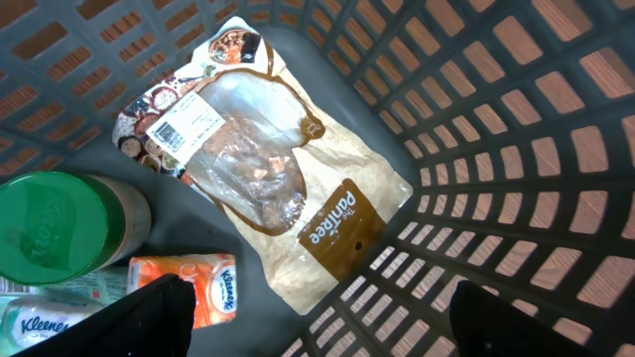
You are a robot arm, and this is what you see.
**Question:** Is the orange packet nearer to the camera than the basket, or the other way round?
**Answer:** basket

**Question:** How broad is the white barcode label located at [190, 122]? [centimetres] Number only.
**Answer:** 4.9

